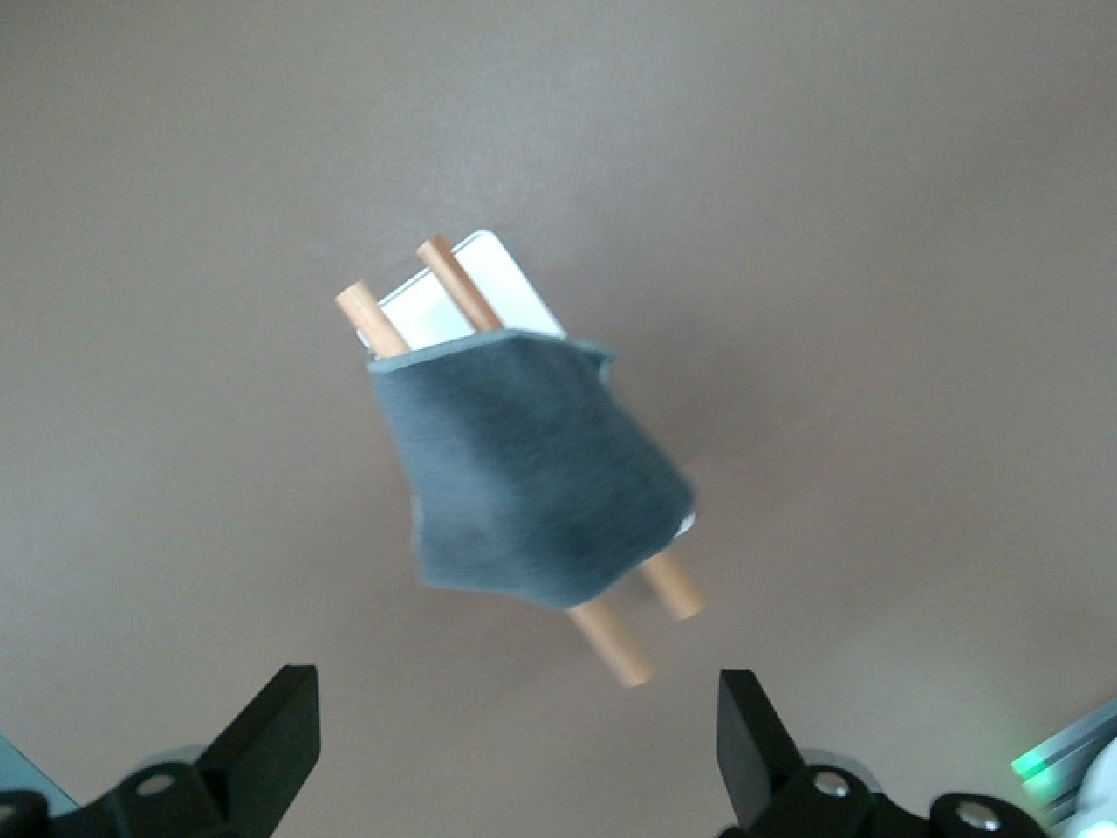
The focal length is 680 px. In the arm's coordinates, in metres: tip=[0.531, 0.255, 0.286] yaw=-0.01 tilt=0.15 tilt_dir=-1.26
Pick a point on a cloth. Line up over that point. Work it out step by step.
Cloth: at (524, 480)
Spot straight below the gripper: (526, 486)
Gap right in the image ≈ -0.001 m
Gap up in the image ≈ 0.003 m
Image right, in the arm's axes = (cos(yaw), sin(yaw)) = (cos(-0.01), sin(-0.01)) = (1.000, -0.010)
Image up, in the arm's axes = (-sin(yaw), cos(yaw)) = (0.010, 1.000)
Move = gap right × image right + gap up × image up = -0.001 × (1.000, -0.010) + 0.003 × (0.010, 1.000) = (-0.001, 0.003) m
Target = tip + move = (0.531, 0.255) + (-0.001, 0.003) = (0.530, 0.258) m
Length of the move = √((-0.001)² + 0.003²) = 0.003 m
Lined up already (within 0.02 m)? 0.003 < 0.02, so yes
